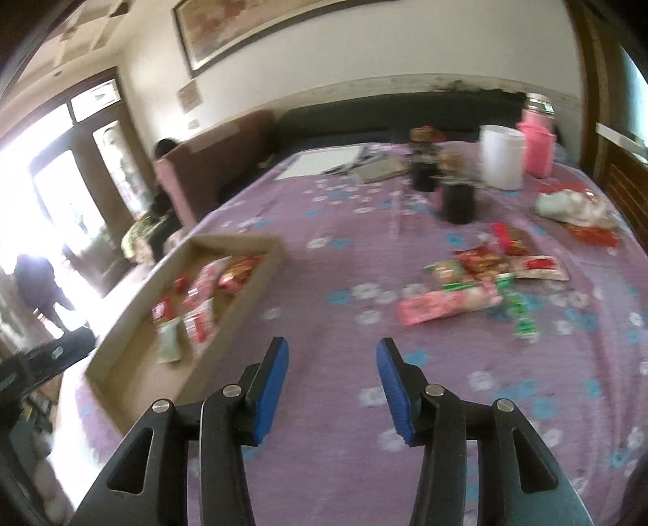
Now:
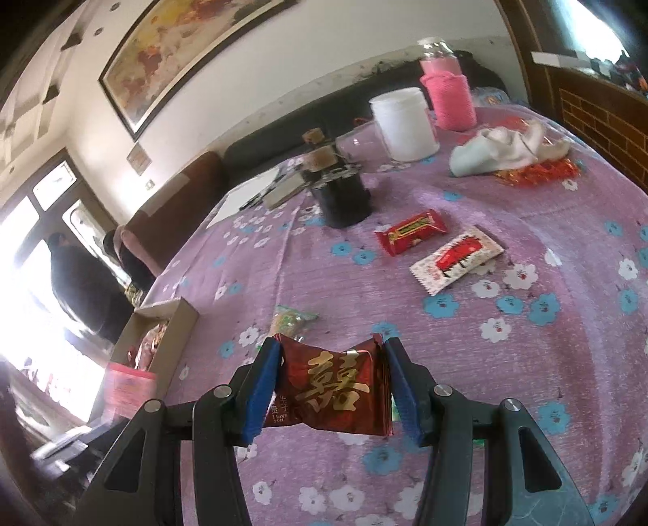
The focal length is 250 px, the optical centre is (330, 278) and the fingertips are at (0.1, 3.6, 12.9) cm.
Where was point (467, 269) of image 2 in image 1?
[548, 283]
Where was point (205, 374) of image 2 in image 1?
[311, 317]
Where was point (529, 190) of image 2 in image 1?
[584, 245]
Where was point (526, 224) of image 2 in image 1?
[582, 267]
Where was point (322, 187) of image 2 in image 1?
[450, 185]
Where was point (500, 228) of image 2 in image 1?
[569, 264]
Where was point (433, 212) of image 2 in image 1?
[526, 237]
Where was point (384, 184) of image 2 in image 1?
[486, 200]
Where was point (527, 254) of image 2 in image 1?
[583, 287]
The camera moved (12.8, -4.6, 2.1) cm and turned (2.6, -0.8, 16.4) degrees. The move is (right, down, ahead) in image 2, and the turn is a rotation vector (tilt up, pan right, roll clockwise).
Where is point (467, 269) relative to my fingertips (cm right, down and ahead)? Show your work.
In image 1: (548, 283)
Lens distortion: too large to triangulate
Depth by eye ≈ 17.2 cm
Right of the camera ≈ 10.5 cm
Down from the camera ≈ -0.7 cm
From the fingertips = (right, down, depth) - fingertips = (10.5, -0.7, 17.2) - (0.1, 3.6, 12.9) = (10.4, -4.3, 4.3) cm
If I closed now, would that point be between the fingertips? no
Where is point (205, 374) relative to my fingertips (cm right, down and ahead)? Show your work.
In image 1: (311, 317)
Lens distortion: too large to triangulate
Depth by eye ≈ 22.7 cm
Right of the camera ≈ -13.2 cm
Down from the camera ≈ 10.1 cm
From the fingertips = (right, down, depth) - fingertips = (-13.2, 10.1, 22.7) - (0.1, 3.6, 12.9) = (-13.3, 6.5, 9.8) cm
If I closed now, would that point be between the fingertips? no
